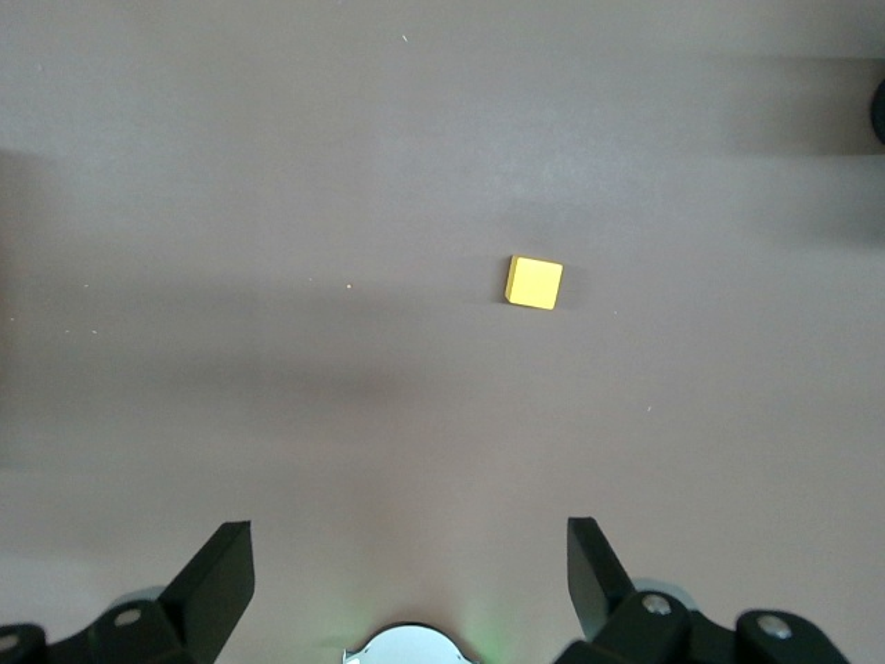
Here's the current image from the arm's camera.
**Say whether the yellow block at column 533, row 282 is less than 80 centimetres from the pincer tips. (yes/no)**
yes

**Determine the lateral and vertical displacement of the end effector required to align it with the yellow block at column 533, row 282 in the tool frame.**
10.9 centimetres to the right / 6.6 centimetres up

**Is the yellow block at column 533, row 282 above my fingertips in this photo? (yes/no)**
yes

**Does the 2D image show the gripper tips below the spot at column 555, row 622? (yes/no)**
no

